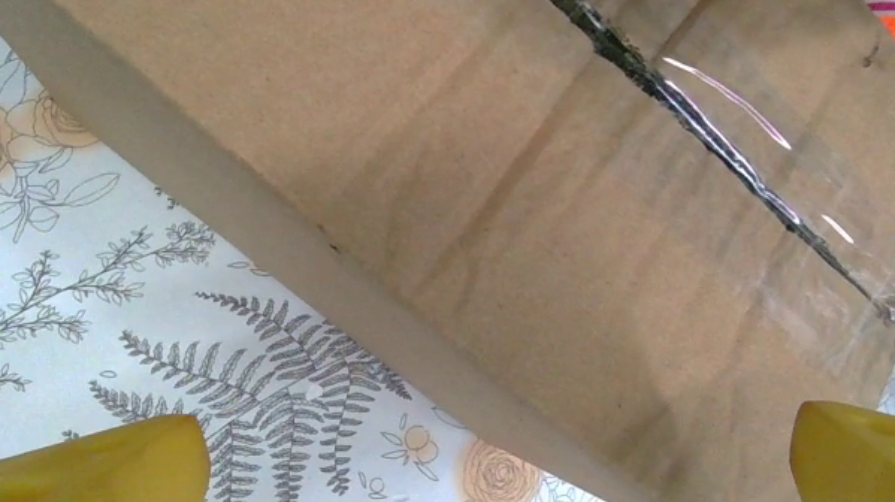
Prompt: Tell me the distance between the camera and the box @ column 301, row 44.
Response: It's 9.3 cm away.

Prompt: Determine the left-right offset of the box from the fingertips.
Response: Maybe 3.1 cm left.

